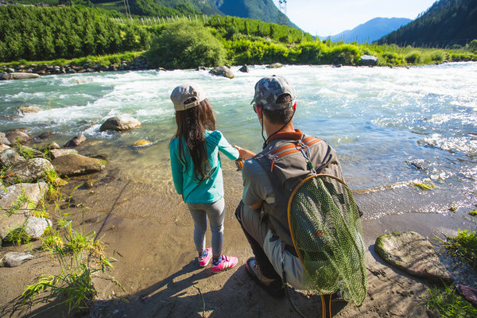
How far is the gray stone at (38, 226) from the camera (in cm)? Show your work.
Edges: (24, 226), (51, 226)
True span ~ 34.9 cm
Apparent span = 51 - 24 = 27 px
Focal length ~ 220 px
Depth = focal length * true span / apparent span = 220 * 34.9 / 27 = 284.4 cm
